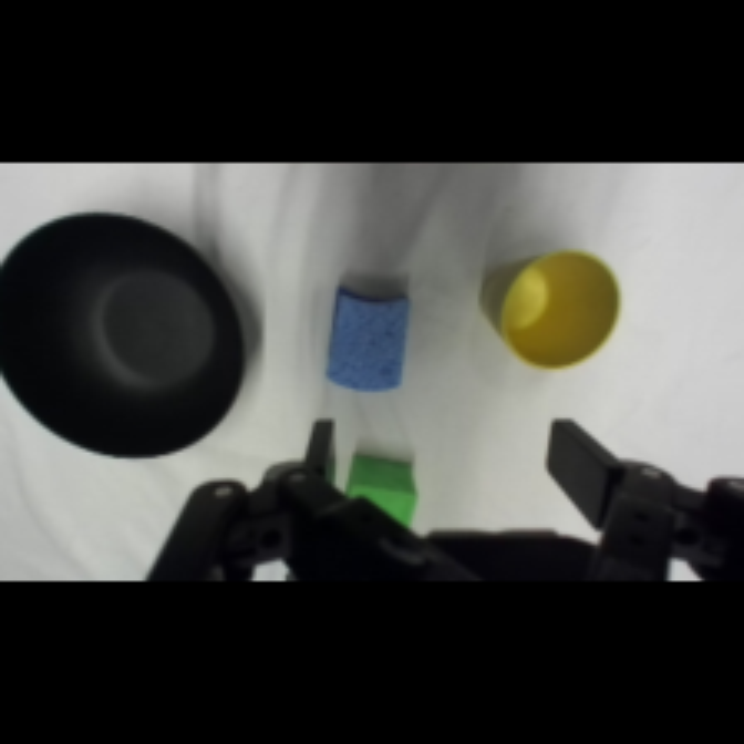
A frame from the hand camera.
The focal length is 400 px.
Compute the norm of the vector from the black bowl at (117,337) to the green block at (390,486). Answer in inches. Leave out the unit.
10.2
I'm about to grab the blue block at (367,347). How wide is it (inches)? Leave out the unit.
2.2
How far back from the lens is the blue block at (367,347) (inches)? Leave out the unit.
12.0
What's the z-distance of the green block at (390,486) from the camera (inches)? Leave out the unit.
13.3
What is the distance between the camera and the yellow cup at (556,310) (inches)? Leave out the unit.
12.7
